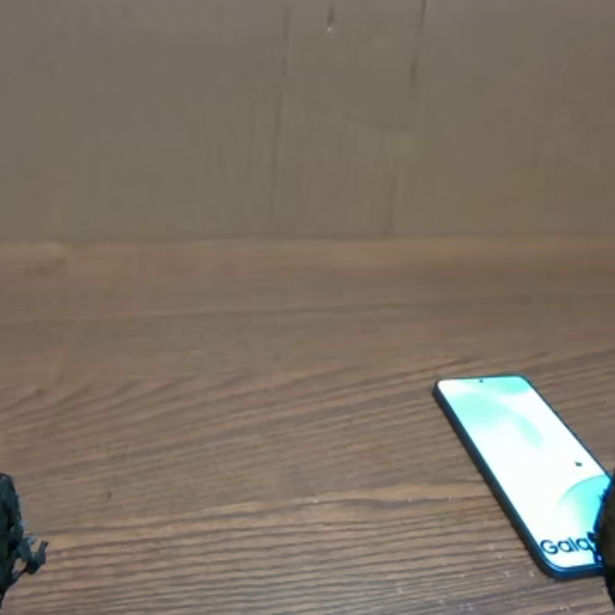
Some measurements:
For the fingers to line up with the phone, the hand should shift 15 cm right.
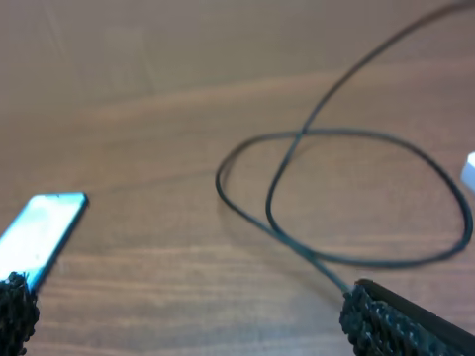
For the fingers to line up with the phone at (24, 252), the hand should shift 17 cm left.
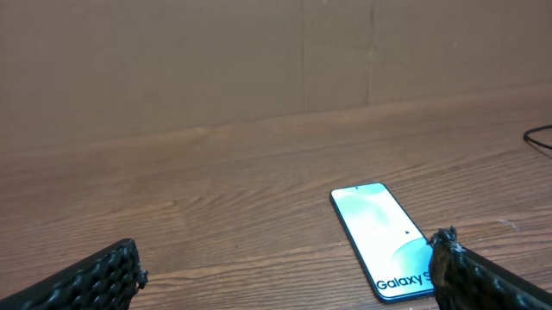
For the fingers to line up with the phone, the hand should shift 12 cm right.
